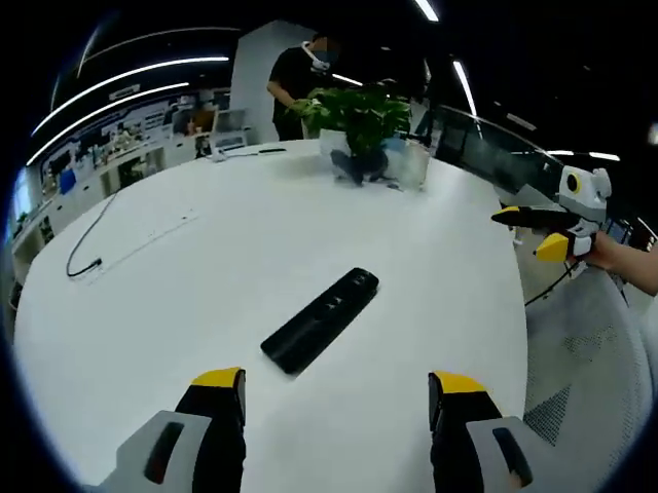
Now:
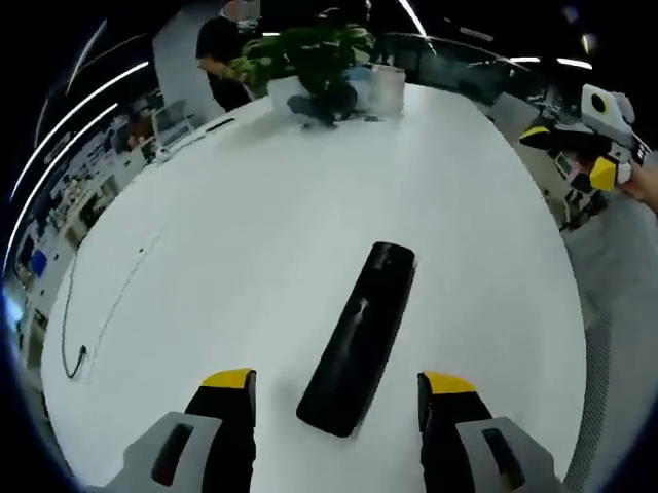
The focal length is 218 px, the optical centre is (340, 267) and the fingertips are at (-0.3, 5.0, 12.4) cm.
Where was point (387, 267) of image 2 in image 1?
[361, 283]
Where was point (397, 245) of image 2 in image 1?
[369, 272]
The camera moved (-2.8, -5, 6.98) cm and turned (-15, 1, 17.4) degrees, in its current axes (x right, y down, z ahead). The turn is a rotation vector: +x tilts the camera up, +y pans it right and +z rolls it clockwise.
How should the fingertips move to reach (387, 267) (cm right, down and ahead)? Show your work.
In image 1: (361, 283)
Lens distortion: small
With the camera's turn undone = (361, 283) rotated by (15, -1, -17.4) degrees = (353, 220)
Parallax in y = 220 − 267 = -47 px
Pixels from centre = 220 − 267 = -47 px
Depth = (focal length × move down − pixels from centre × move ahead) ÷ parallax = (218 × (-5) − (-47) × 6.98) ÷ (-47) = (-1090 − (-328.06)) ÷ (-47) = -761.94 ÷ (-47) = 16.2 cm
Right of the camera = (x − centre x) × depth ÷ focal length = (387 − 340) × 16.2 ÷ 218 = 3.5 cm
Down from the camera = (y − centre y) × depth ÷ focal length = (267 − 267) × 16.2 ÷ 218 = 0.0 cm
From the fingertips = (right, down, depth) − fingertips = (3.5, 0.0, 16.2) − (-0.3, 5.0, 12.4) = (3.8, -5.0, 3.8) cm
Would the fingertips close on that exact spot? no
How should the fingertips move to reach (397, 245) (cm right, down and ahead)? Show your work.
In image 1: (369, 272)
Lens distortion: small
With the camera's turn undone = (369, 272) rotated by (15, -1, -17.4) degrees = (357, 206)
Parallax in x = 357 − 397 = -40 px
Pixels from centre = 357 − 340 = 17 px
Depth = (focal length × move right − pixels from centre × move ahead) ÷ parallax = (218 × (-2.8) − 17 × 6.98) ÷ (-40) = (-610.4 − 118.66) ÷ (-40) = -729.06 ÷ (-40) = 18.2 cm
Right of the camera = (x − centre x) × depth ÷ focal length = (397 − 340) × 18.2 ÷ 218 = 4.8 cm
Down from the camera = (y − centre y) × depth ÷ focal length = (245 − 267) × 18.2 ÷ 218 = -1.8 cm
From the fingertips = (right, down, depth) − fingertips = (4.8, -1.8, 18.2) − (-0.3, 5.0, 12.4) = (5.1, -6.8, 5.8) cm
Would the fingertips close on that exact spot? no
